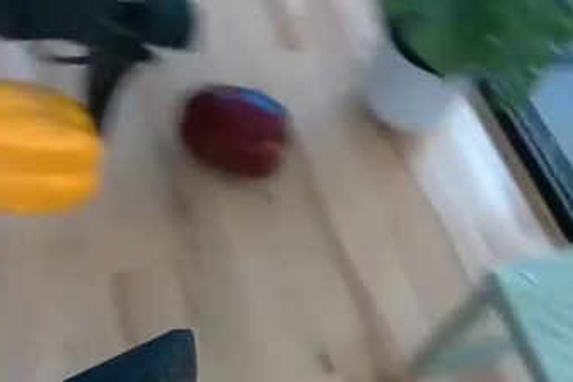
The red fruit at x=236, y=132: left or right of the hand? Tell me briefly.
Left, as far as I can tell.

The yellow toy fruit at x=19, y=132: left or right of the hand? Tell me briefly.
Left, as far as I can tell.

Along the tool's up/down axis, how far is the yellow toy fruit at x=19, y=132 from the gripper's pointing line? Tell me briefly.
Should be 16 mm up.

